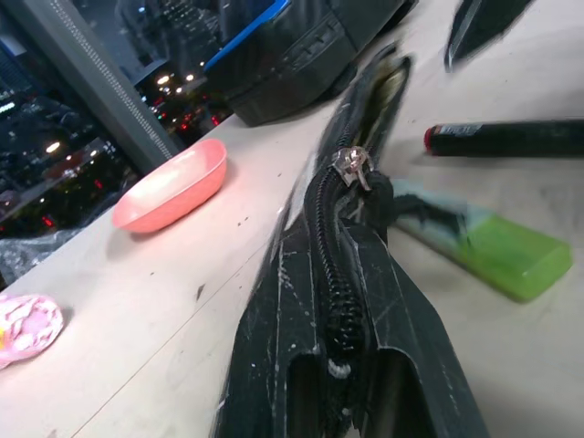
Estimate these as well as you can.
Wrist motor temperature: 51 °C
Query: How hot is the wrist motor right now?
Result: It reads 51 °C.
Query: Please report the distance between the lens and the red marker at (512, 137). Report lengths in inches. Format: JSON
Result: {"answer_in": 7.7}
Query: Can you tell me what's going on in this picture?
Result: A black gripper is reaching over a pale tabletop with several colourful objects on it, beside a window with city lights outside at night.
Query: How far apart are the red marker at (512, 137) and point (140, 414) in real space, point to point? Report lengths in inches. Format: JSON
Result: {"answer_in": 9.6}
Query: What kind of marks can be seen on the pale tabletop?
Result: It has small dark specks and smudges scattered over it.
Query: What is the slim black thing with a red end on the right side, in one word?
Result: Marker
